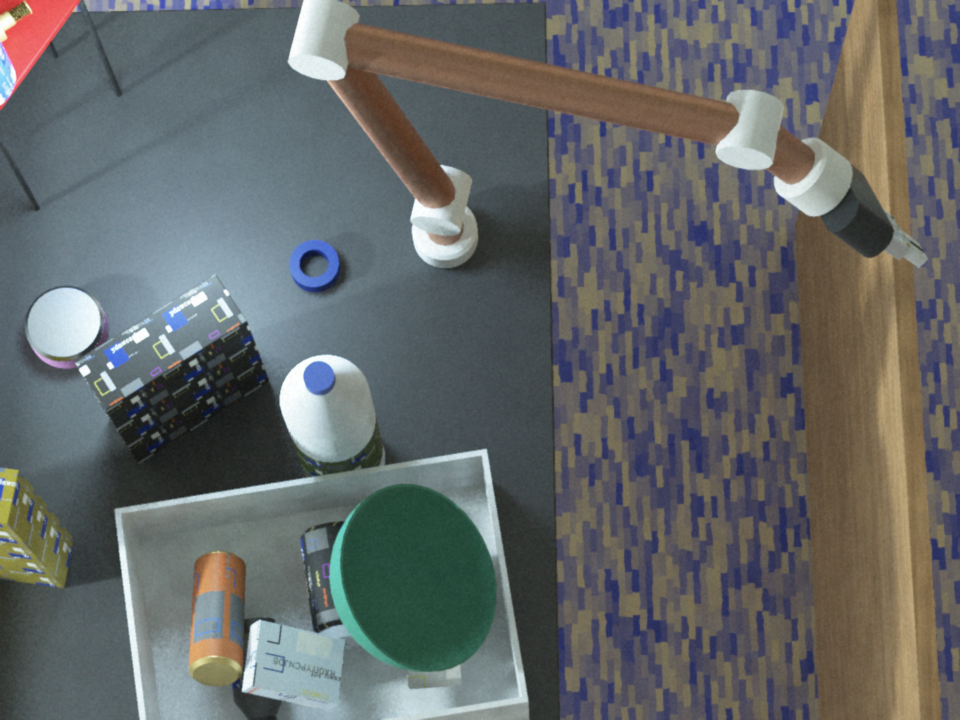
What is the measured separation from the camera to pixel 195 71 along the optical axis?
2.864 metres

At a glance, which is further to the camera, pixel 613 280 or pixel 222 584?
pixel 613 280

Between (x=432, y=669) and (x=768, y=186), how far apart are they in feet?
4.406

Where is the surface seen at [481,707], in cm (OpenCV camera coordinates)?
(0.1, 34.1, 252.9)

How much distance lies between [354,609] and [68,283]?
52.5cm

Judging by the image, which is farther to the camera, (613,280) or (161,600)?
(613,280)

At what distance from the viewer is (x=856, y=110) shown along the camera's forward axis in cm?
291.0

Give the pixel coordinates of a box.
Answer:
(294, 665)

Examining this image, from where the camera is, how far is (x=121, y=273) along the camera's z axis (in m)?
2.797

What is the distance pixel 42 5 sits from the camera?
2.587 meters

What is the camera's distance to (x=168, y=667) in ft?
8.751

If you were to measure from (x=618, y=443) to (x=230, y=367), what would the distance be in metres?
1.001

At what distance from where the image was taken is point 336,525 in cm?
263.8

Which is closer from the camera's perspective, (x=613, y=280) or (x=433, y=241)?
(x=433, y=241)

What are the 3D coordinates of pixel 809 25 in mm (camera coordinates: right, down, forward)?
(474, -481, 3706)

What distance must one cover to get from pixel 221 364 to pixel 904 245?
27.38 inches

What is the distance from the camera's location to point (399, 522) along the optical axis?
2.585 meters

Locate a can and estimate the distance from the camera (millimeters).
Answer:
(217, 619), 2573 millimeters

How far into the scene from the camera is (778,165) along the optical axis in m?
2.405
